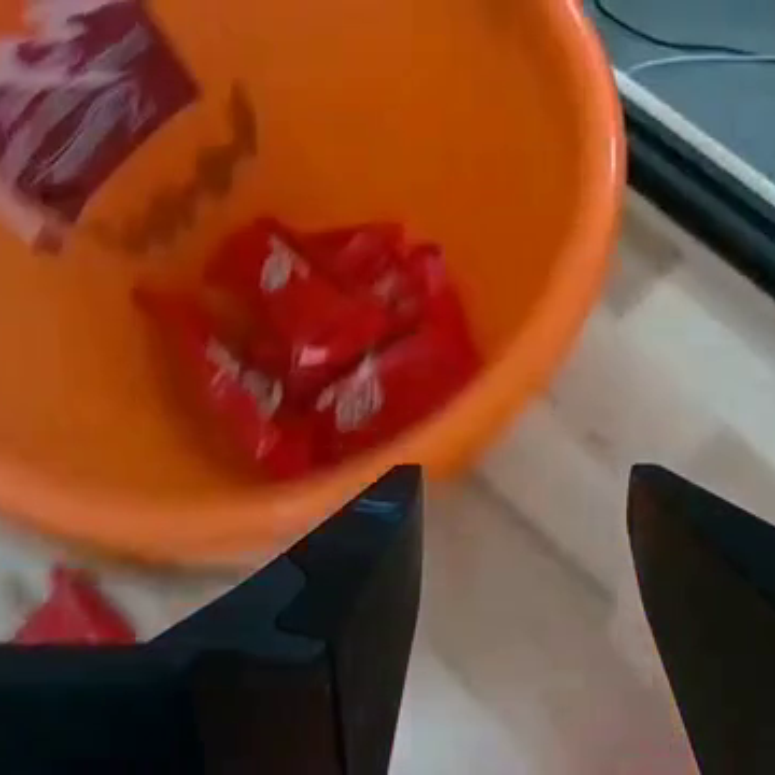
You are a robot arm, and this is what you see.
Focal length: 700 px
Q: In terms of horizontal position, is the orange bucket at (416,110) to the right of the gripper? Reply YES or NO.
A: NO
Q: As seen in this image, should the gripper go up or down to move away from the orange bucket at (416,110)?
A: down
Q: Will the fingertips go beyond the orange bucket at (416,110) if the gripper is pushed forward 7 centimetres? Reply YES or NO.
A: NO
